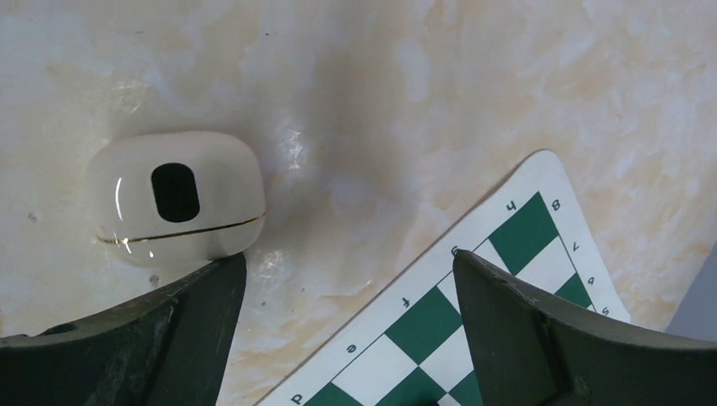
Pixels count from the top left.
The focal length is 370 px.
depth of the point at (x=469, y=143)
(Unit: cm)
About 17.2 cm.
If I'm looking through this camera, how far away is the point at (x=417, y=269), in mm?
The depth is 185 mm.
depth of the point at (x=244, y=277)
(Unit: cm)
I'd say 14.4 cm.
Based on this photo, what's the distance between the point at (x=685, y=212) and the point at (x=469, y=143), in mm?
It comes to 198 mm.
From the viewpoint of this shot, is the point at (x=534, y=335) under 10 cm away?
yes
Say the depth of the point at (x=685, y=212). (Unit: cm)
About 25.3 cm from the camera.
